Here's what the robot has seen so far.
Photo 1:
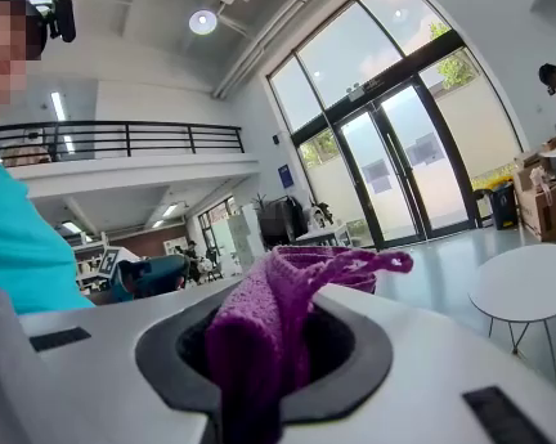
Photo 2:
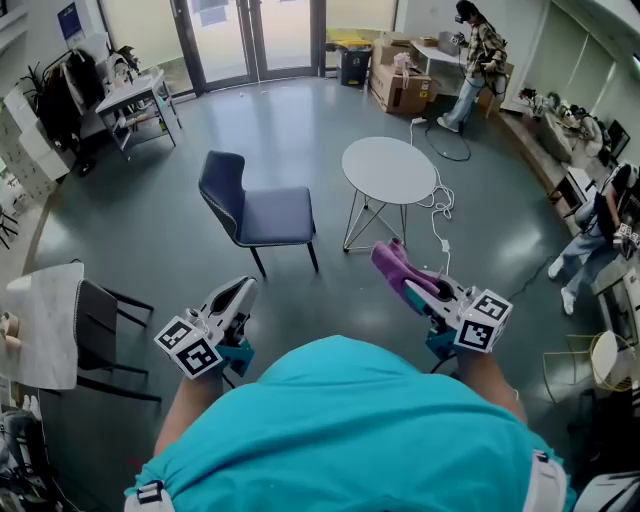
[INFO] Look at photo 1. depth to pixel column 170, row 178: 10.2 ft
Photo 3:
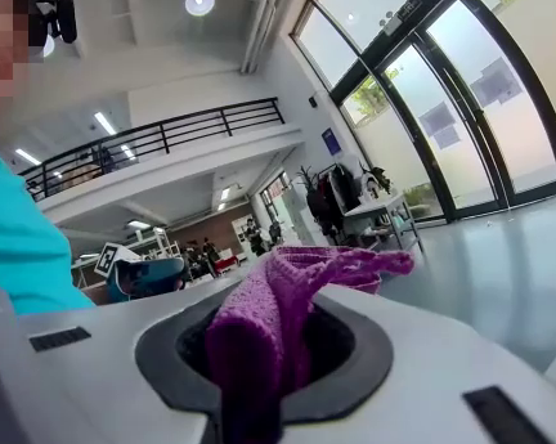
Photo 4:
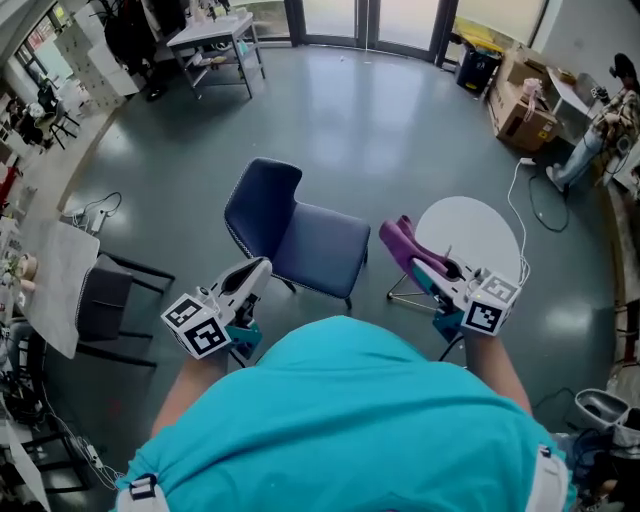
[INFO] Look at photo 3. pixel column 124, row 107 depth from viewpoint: 11.1 ft
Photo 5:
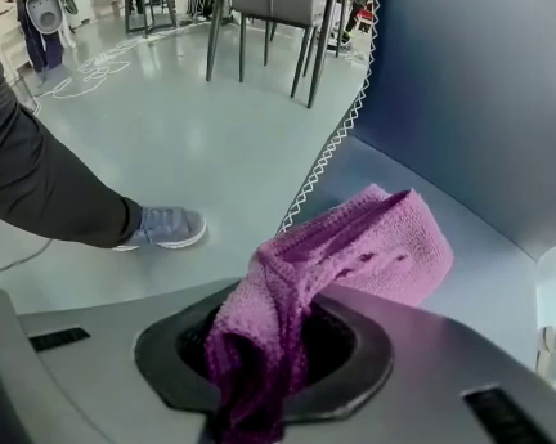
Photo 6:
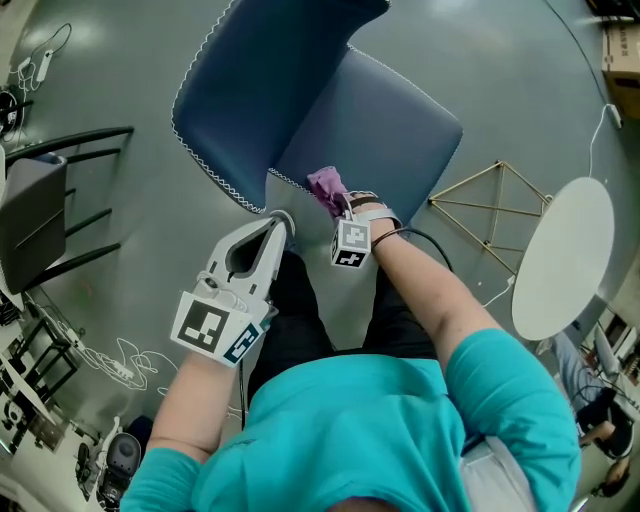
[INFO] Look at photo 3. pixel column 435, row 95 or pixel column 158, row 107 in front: pixel column 435, row 95
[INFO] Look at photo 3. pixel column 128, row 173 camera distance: 9.0 ft
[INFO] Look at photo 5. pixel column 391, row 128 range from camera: 0.5 ft
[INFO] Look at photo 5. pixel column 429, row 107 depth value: 0.4 ft
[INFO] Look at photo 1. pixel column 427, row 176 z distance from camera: 8.3 ft
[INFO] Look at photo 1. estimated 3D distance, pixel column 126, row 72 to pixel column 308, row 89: 13.4 ft
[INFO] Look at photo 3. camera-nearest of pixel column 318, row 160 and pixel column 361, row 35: pixel column 361, row 35
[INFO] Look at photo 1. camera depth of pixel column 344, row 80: 9.5 ft
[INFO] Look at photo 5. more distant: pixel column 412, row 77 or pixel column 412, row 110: pixel column 412, row 110
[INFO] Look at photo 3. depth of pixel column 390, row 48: 5.8 ft
